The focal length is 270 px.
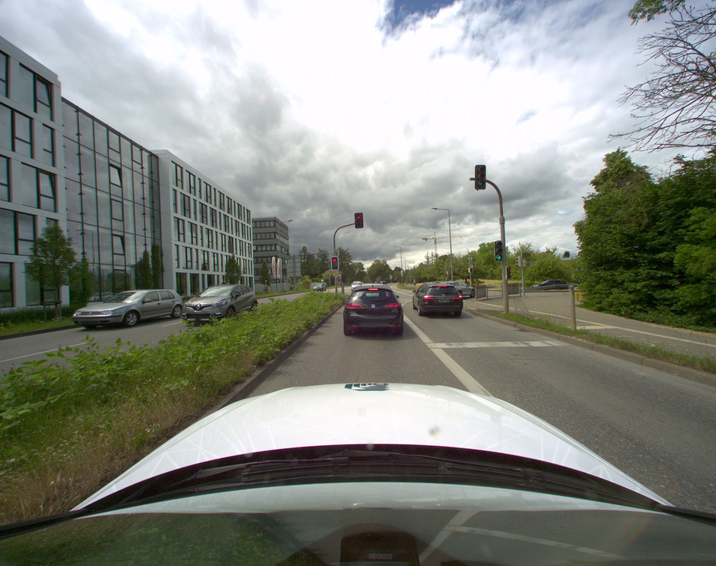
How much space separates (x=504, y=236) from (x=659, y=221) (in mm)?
6319

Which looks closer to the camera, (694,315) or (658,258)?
(694,315)

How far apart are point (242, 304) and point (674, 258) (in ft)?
51.6

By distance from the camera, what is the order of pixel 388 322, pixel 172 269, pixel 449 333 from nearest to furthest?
1. pixel 388 322
2. pixel 449 333
3. pixel 172 269

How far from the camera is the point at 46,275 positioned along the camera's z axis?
16.3 meters

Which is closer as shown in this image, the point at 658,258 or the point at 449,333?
the point at 449,333

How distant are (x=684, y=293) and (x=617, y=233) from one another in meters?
3.16

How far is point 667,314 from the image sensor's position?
9373 millimetres

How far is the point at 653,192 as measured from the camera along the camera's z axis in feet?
34.0

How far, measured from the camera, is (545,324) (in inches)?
312

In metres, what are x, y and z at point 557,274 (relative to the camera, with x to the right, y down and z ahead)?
(32.03, -1.08, 44.08)

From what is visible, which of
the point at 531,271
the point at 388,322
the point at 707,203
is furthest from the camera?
the point at 531,271

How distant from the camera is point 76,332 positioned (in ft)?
31.6

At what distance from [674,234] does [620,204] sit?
2.75 meters

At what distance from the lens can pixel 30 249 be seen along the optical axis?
15.9 meters

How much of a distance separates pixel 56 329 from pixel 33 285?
15219 millimetres

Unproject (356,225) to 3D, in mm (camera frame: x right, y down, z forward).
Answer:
(-510, -4143, 20259)

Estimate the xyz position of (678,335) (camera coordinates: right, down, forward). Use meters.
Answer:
(8.73, 1.47, 7.42)

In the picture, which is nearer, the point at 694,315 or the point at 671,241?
the point at 694,315

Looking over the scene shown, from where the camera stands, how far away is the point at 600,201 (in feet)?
40.2

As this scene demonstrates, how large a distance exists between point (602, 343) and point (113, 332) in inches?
560

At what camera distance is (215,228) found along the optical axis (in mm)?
43884

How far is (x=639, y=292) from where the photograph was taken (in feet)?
33.7
